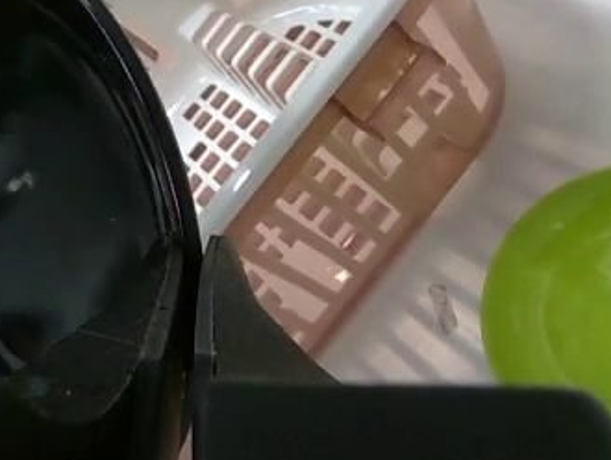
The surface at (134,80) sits 13 cm from the camera.
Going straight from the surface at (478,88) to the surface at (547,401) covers 40 cm.
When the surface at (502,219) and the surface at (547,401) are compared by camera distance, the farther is the surface at (502,219).
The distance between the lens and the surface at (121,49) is 13 cm.
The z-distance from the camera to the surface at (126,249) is 17 cm.
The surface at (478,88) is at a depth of 42 cm.
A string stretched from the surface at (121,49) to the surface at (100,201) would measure 5 cm.
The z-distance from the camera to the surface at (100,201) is 17 cm.
